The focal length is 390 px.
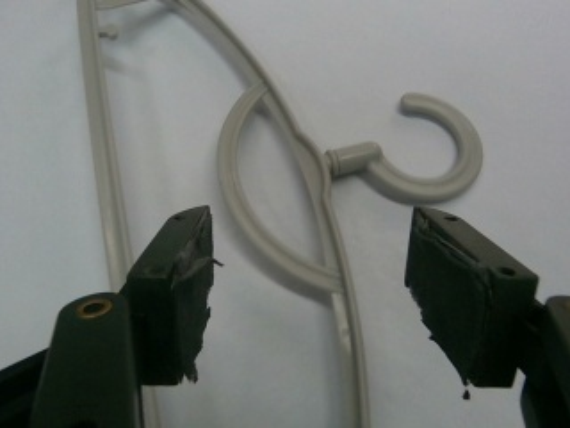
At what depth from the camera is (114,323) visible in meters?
0.06

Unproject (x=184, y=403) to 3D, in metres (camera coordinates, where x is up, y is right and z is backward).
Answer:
(-0.079, -0.042, -0.160)

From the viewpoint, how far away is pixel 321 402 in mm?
159

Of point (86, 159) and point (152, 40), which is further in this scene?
point (152, 40)

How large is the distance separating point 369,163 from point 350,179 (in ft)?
0.04

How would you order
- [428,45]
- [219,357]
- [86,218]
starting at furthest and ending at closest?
[428,45]
[86,218]
[219,357]

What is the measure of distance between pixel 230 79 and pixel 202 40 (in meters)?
0.04

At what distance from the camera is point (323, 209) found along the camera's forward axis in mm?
190

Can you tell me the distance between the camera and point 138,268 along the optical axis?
0.233ft

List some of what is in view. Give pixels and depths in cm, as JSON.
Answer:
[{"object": "hook", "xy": [469, 152], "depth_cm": 19.8}]

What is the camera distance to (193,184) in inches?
7.93

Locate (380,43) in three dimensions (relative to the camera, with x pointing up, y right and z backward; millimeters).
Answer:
(104, 58, -236)

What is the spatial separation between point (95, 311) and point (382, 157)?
0.16 m

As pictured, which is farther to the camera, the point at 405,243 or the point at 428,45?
the point at 428,45

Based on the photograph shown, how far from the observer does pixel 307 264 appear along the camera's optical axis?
0.18 metres

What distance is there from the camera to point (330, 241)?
185 millimetres

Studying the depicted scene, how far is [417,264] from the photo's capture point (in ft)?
0.31

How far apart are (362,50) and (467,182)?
0.339 ft
